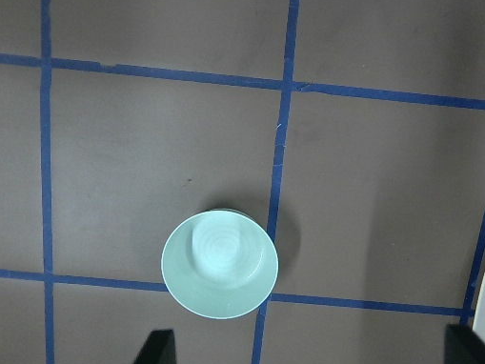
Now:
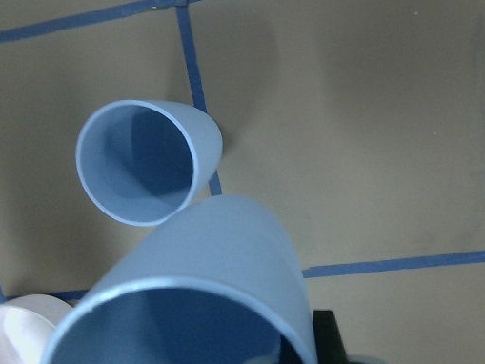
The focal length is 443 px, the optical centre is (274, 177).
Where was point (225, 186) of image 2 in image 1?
out of view
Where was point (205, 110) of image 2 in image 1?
out of view
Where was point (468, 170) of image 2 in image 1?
[254, 7]
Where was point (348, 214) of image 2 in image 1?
[156, 23]
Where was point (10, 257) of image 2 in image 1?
out of view
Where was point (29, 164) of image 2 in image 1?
out of view
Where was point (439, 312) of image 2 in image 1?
[214, 123]
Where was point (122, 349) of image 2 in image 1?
out of view
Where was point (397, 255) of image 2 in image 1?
[189, 68]
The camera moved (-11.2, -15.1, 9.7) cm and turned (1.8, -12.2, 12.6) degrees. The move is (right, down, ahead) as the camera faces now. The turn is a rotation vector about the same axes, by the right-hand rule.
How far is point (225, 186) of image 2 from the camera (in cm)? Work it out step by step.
Same point in image 1: out of view, so can't triangulate
Depth by eye ≈ 37.8 cm
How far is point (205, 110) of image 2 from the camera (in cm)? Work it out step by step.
Same point in image 1: out of view, so can't triangulate
Depth by eye ≈ 36.6 cm
